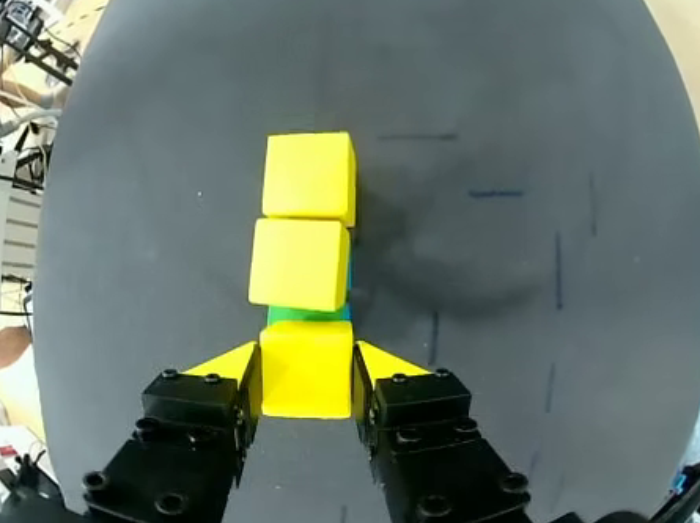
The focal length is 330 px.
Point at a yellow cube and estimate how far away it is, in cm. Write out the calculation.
Pixel: (310, 178)
Edge pixels: (265, 179), (354, 179)
Apparent size = 354 - 265 = 89 px
True size: about 3.2 cm
Depth = focal length * true size / apparent size = 330 * 3.2 / 89 = 11.9 cm
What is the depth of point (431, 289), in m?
0.18
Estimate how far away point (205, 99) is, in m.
0.24
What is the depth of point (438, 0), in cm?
21.0
